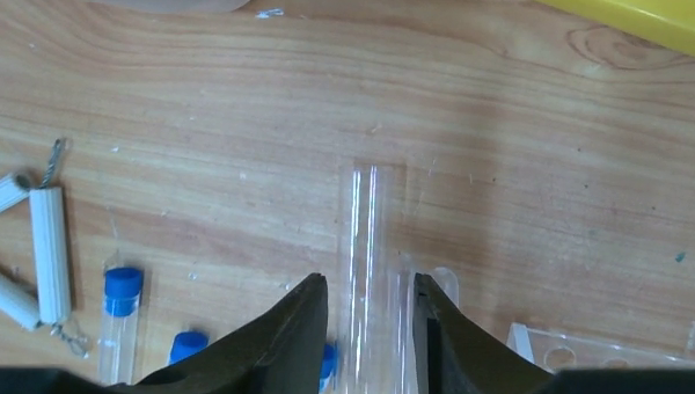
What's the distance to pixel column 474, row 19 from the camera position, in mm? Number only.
158
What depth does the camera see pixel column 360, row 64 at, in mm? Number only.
170
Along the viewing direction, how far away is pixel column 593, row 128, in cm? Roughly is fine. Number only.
15
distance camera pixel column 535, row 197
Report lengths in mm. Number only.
162
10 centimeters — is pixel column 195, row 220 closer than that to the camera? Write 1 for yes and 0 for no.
0
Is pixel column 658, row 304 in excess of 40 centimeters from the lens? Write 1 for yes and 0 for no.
0
